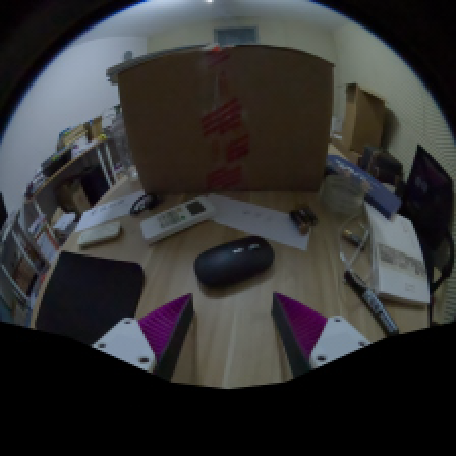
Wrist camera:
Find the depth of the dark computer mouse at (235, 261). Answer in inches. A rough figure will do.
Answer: I'd estimate 8 in.
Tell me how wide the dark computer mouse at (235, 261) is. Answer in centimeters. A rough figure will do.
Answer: Probably around 5 cm.
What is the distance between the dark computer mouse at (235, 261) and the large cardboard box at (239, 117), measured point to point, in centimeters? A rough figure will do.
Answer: Approximately 23 cm.
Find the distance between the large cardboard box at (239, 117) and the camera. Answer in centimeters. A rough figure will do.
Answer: Around 26 cm.
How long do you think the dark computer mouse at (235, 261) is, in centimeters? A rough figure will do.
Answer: Estimated 10 cm.
